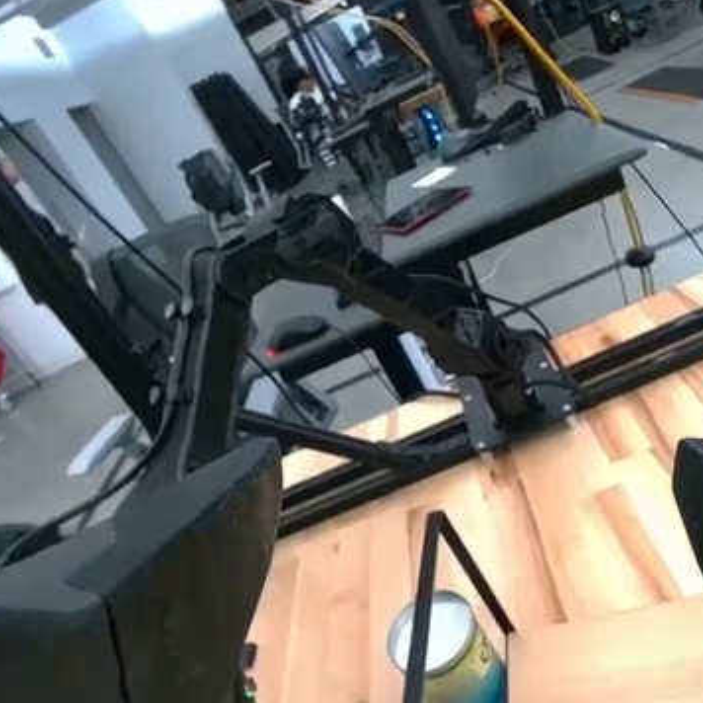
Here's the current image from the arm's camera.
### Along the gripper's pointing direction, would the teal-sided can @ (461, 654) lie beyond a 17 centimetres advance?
yes

